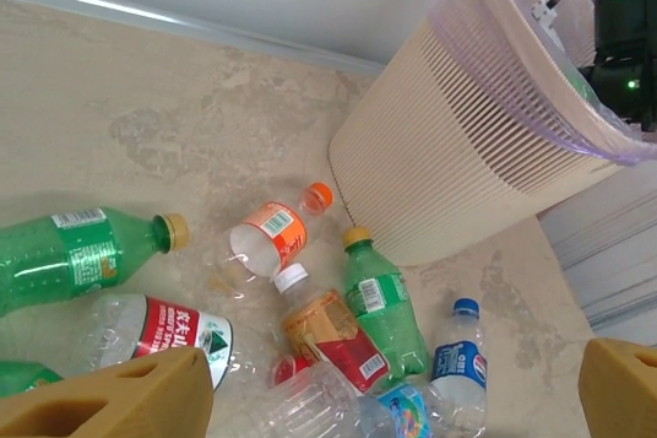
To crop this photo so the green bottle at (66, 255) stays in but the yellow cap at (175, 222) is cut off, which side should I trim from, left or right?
Right.
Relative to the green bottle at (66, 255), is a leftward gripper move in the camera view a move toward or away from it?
Toward.
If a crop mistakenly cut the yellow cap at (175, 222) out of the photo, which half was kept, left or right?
Right.
